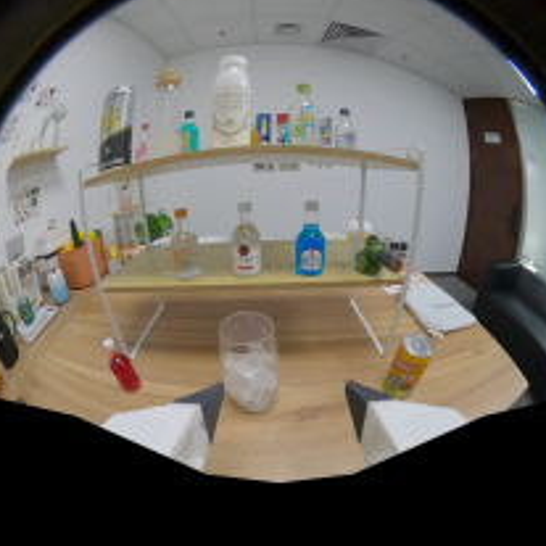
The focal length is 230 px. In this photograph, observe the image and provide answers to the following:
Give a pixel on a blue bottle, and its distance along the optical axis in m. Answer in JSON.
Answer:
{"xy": [309, 243], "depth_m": 0.293}

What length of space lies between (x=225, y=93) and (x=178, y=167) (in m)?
0.136

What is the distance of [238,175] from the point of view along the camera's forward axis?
191.1 cm

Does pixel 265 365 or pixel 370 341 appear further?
pixel 370 341

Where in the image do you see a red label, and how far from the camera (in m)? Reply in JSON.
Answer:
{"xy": [246, 241], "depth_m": 0.290}

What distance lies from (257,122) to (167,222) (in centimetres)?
115.4

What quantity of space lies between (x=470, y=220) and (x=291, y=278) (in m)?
3.081

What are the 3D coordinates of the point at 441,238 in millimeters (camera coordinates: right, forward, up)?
(2028, 2210, 424)

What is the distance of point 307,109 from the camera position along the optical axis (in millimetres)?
226

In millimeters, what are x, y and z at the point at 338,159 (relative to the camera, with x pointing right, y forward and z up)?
(88, 276, 154)

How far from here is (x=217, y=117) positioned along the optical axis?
8.81 inches

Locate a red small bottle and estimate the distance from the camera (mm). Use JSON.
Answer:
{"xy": [122, 370], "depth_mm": 267}

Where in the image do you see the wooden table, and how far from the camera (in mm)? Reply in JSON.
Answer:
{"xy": [315, 433], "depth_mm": 242}

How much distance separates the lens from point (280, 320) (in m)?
0.489

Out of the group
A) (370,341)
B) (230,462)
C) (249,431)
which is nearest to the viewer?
(230,462)

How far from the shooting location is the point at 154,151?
9.33 inches

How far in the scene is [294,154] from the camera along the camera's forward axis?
0.238 metres

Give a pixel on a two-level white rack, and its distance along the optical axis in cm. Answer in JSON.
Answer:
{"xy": [249, 280], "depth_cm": 30.2}

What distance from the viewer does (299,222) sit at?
210.7 cm

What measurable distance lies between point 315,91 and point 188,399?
234.6 cm

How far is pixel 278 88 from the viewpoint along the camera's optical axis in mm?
1586

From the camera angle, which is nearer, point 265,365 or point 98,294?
point 265,365

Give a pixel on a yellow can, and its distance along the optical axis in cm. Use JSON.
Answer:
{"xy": [410, 365], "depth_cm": 24.8}
